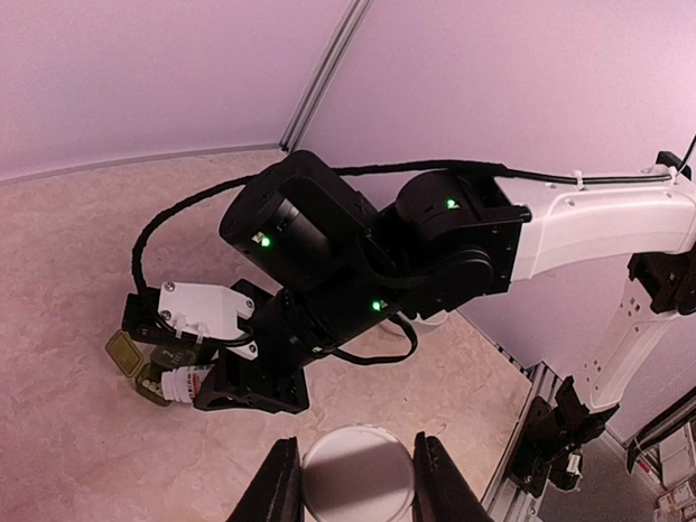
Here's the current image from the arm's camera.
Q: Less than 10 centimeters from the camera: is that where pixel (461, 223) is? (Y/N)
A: N
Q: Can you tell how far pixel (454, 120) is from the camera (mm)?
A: 689 millimeters
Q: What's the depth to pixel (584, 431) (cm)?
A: 43.2 centimeters
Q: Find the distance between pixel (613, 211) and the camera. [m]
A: 0.212 meters
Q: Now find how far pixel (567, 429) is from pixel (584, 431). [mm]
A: 26 millimeters
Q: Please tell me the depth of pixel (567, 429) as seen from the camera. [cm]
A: 45.3 centimeters
